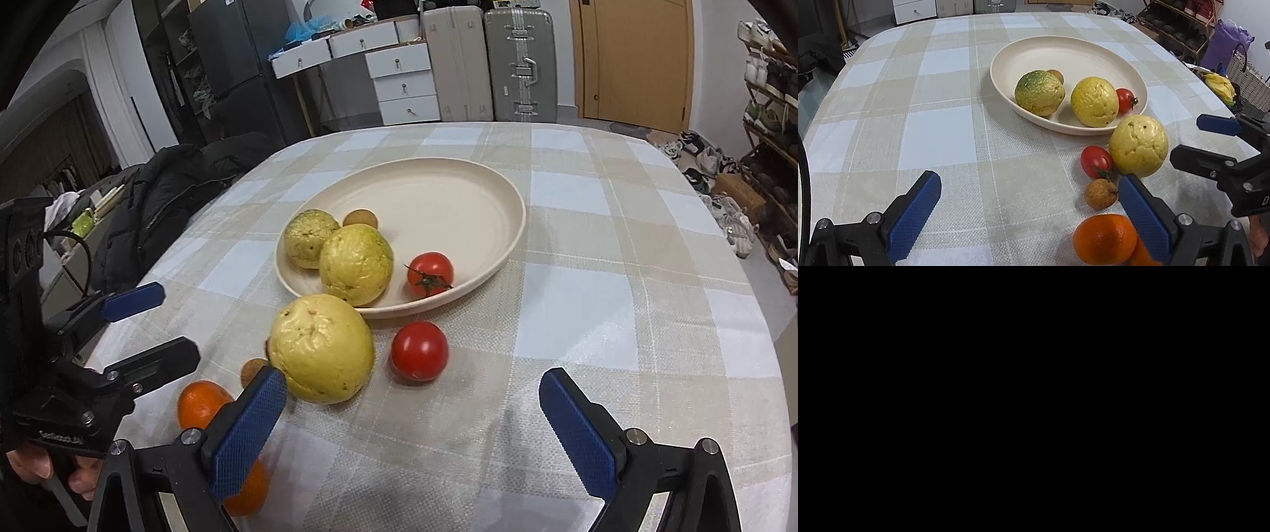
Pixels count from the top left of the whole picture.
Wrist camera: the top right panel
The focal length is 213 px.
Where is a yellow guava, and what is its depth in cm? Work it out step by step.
Position in the image: (1094, 102)
Edge pixels: (1094, 76), (1094, 127)
Apparent size = 127 - 76 = 51 px
Actual size ≈ 4.9 cm
Distance = focal length * actual size / apparent size = 213 * 4.9 / 51 = 20.5 cm
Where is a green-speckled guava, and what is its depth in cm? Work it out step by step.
Position in the image: (1038, 92)
Edge pixels: (1019, 80), (1062, 101)
Apparent size = sqrt((1062 - 1019)^2 + (101 - 80)^2) = 48 px
Actual size ≈ 4.5 cm
Distance = focal length * actual size / apparent size = 213 * 4.5 / 48 = 20.0 cm
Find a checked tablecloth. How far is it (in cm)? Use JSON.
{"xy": [937, 133], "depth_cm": 19.8}
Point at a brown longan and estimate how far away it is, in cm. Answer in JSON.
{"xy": [1100, 194], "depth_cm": 14.1}
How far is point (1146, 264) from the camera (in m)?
0.096
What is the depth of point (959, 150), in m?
0.187
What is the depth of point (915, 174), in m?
0.161
